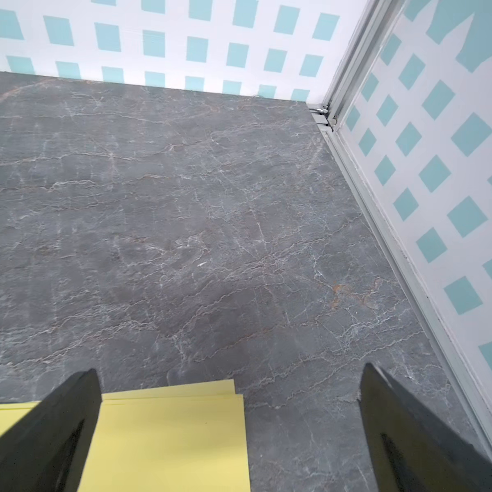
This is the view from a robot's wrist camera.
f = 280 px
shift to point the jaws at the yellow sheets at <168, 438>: 4 centimetres to the left; 10 centimetres down.
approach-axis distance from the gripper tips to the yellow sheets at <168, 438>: 4 centimetres.
